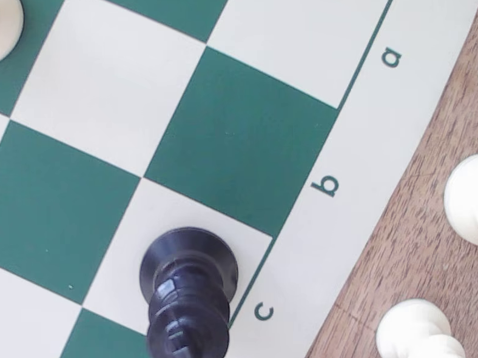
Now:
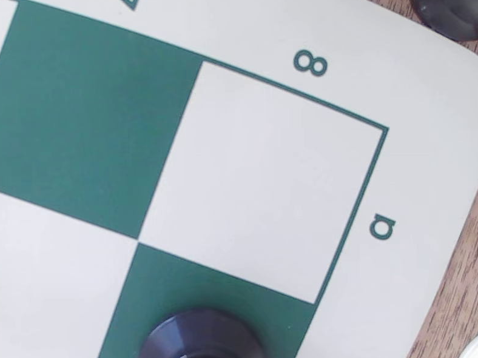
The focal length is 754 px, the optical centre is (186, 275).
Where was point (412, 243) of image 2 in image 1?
[414, 72]
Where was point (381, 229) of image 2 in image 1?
[390, 59]
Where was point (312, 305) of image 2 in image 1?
[335, 110]
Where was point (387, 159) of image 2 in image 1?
[396, 10]
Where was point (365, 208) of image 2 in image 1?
[378, 43]
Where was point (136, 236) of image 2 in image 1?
[204, 40]
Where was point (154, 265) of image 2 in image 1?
[217, 64]
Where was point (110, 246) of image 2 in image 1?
[185, 47]
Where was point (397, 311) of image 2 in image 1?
[401, 125]
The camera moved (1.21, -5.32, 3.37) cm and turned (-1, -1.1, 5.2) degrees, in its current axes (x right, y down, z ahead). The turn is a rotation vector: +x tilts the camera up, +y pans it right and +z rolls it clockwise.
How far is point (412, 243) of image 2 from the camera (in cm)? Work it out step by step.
Match in image 1: (414, 72)
Lens distortion: too large to triangulate
Depth ≈ 14.0 cm
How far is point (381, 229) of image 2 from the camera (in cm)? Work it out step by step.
Match in image 1: (390, 59)
Lens distortion: too large to triangulate
Depth ≈ 13.9 cm
